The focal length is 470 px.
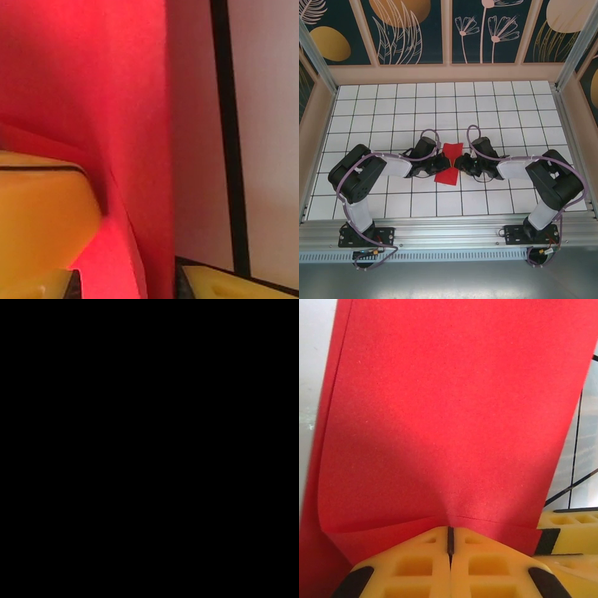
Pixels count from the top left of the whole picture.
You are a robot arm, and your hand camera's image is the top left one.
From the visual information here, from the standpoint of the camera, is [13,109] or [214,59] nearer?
[214,59]

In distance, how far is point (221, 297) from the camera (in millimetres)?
78

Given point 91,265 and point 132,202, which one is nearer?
point 132,202

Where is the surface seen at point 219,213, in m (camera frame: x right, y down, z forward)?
(0.014, 0.013, 0.097)

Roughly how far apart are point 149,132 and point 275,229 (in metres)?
0.03

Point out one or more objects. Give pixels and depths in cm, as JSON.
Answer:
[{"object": "paper", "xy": [84, 8], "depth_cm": 10.9}]

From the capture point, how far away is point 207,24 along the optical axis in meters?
0.09

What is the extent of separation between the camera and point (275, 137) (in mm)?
85

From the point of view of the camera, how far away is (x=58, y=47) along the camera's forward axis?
0.12 metres

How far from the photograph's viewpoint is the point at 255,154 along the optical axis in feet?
0.29

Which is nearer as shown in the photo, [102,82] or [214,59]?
[214,59]

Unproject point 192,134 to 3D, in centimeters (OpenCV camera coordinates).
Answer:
(0.9, -0.3, 9.7)

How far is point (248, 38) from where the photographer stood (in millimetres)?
83

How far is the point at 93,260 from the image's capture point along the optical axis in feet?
0.41

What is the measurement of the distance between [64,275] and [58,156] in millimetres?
49

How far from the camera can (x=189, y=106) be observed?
3.78 inches
